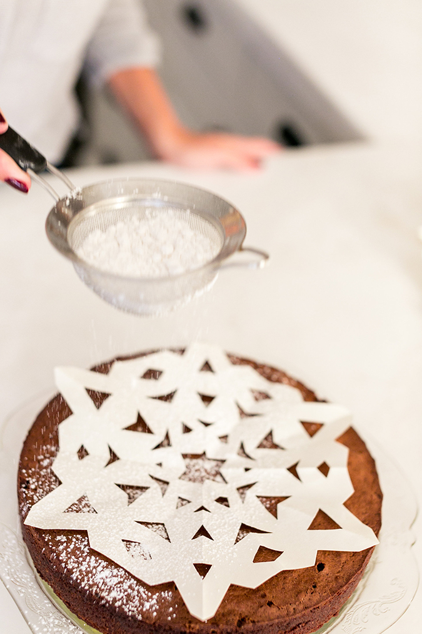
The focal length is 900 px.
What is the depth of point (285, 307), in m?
0.770
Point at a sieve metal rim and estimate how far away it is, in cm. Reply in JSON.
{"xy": [76, 201], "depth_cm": 55.4}
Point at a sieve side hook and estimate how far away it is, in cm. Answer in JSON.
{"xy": [249, 262], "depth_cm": 53.7}
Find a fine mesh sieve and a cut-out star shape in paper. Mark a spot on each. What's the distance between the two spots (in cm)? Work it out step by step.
Fine mesh sieve: pixel (140, 203), depth ≈ 57.8 cm
Cut-out star shape in paper: pixel (200, 473), depth ≈ 58.4 cm
Gap in the image plane ≈ 17.8 cm
Depth gap = 58.4 − 57.8 = 0.6 cm
Straight-line distance = √(gap in the image plane² + depth gap²) = √(17.8² + 0.6²) = 17.8 cm
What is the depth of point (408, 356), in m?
0.727
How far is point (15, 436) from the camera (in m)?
0.604
